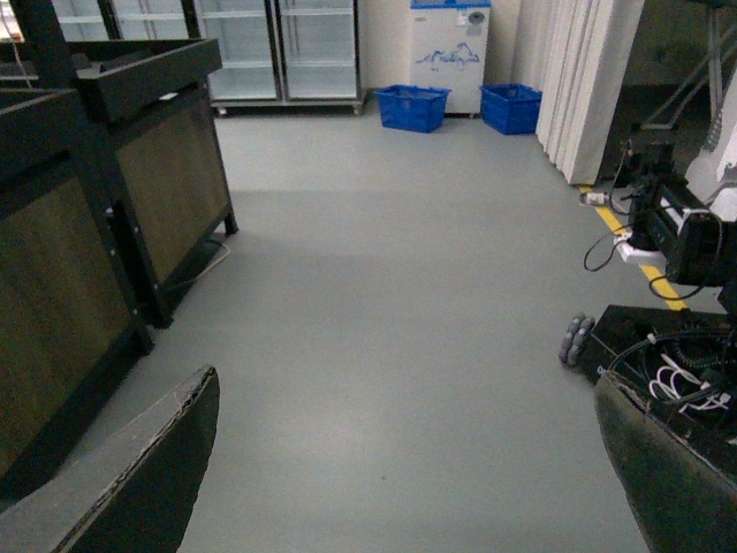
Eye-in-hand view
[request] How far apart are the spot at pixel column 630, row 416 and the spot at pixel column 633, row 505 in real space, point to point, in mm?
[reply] About 17 millimeters.
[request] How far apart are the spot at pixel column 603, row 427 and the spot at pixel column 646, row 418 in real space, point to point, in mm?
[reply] About 15 millimeters.
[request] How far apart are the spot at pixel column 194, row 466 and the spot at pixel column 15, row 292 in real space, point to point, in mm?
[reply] About 1031 millimeters.
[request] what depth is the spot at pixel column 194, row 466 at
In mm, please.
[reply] Close to 87 millimeters.
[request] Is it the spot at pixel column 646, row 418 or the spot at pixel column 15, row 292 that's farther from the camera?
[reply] The spot at pixel column 15, row 292 is deeper.
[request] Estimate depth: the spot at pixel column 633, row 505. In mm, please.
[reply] Roughly 87 millimeters from the viewpoint.
